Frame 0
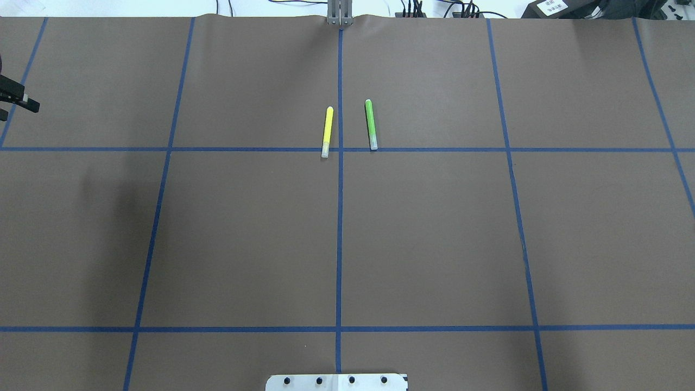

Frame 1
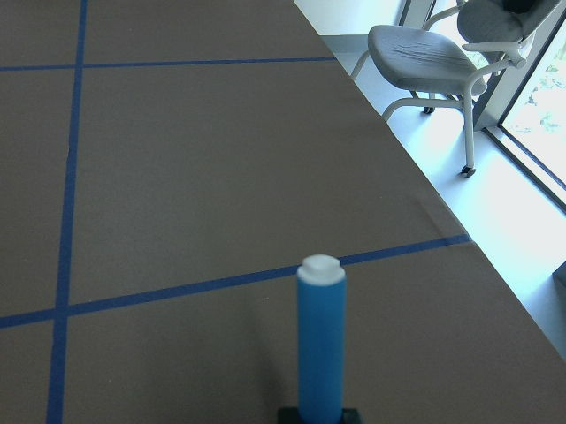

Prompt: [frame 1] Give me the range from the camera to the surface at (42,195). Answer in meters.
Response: 0.411 meters

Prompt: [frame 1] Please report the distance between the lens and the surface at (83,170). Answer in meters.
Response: 0.443 meters

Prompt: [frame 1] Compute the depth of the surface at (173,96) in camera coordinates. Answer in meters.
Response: 0.558 meters

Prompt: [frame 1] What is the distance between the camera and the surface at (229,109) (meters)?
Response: 0.555 meters

